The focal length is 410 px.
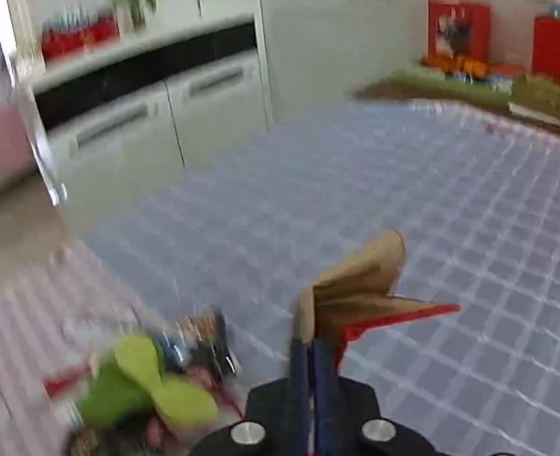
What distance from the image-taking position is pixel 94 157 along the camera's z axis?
114.4cm

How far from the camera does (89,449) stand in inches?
9.94

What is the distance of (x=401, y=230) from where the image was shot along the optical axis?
1.426ft

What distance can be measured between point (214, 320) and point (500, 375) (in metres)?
0.240

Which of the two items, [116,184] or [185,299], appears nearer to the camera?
[185,299]

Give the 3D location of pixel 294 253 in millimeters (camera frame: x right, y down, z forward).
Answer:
(15, 27, 422)

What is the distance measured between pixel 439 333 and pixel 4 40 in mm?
1671

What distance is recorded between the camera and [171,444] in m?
0.257

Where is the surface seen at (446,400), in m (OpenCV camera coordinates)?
(0.121, 0.126, 0.262)

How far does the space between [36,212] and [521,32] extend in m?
2.457

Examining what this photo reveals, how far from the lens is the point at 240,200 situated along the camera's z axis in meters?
0.521

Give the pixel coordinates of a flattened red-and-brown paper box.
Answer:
[360, 289]

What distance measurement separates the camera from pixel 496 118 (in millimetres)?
636

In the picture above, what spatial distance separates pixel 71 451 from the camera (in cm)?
25.4

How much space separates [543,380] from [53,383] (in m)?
0.418

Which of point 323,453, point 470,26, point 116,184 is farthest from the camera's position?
point 116,184

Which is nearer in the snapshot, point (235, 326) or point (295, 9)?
point (235, 326)

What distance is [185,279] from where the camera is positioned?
16.09 inches
